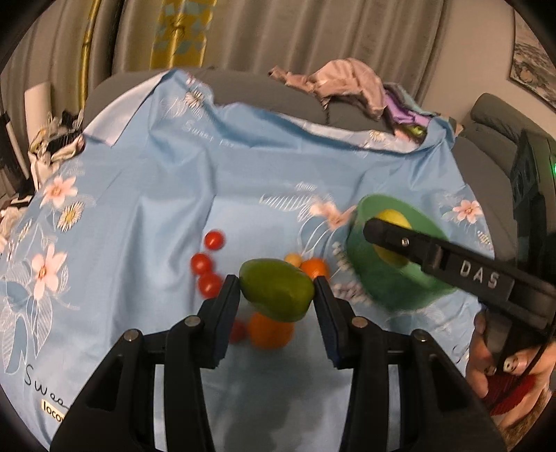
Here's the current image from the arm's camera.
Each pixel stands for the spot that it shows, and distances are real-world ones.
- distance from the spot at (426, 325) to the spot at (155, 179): 0.524 m
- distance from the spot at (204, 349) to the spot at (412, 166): 0.783 m
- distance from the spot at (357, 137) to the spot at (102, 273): 0.687 m
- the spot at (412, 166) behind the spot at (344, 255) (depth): 0.340 m
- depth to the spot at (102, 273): 0.195 m
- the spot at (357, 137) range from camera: 0.579 m
